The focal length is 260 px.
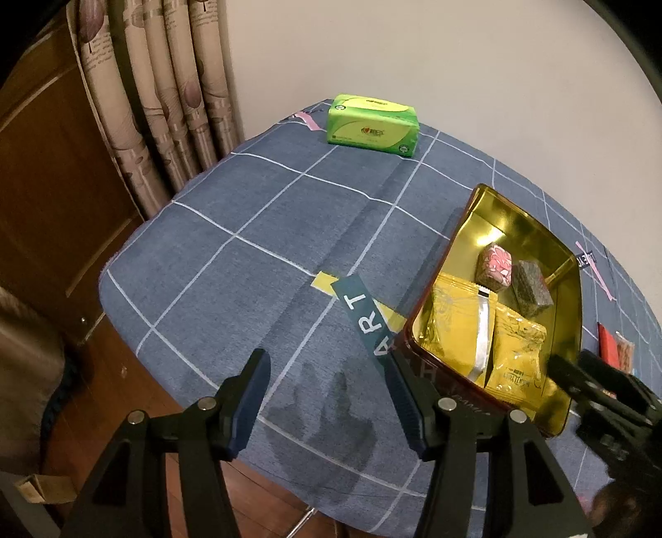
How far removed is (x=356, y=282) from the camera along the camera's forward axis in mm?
224

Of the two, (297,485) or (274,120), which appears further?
(274,120)

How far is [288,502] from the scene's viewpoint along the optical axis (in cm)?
49.6

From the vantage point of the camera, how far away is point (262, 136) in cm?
35.9

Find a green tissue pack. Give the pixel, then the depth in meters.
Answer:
(372,124), 0.305 meters

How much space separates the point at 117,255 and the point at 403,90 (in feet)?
1.862

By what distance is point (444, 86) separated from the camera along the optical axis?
33.5 cm

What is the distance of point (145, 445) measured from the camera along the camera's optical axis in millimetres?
49

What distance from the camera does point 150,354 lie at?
0.180m

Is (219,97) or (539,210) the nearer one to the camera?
(539,210)

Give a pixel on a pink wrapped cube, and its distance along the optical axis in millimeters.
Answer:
[494,269], 214 millimeters

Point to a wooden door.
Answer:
(46,174)

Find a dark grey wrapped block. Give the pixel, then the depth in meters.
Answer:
(531, 287), 0.204 meters

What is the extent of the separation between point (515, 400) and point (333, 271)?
20.7 cm

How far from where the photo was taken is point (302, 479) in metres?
0.143

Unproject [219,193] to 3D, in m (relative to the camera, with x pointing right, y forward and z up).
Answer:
(-0.133, 0.283, 0.115)

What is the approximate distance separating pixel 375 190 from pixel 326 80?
39.5 centimetres

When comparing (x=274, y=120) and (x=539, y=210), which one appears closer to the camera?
(x=539, y=210)

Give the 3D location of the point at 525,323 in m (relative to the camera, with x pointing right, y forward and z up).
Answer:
(0.206, 0.203, -0.040)

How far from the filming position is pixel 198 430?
0.060 m

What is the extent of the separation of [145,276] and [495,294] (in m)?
0.355

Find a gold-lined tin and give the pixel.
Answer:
(574,315)
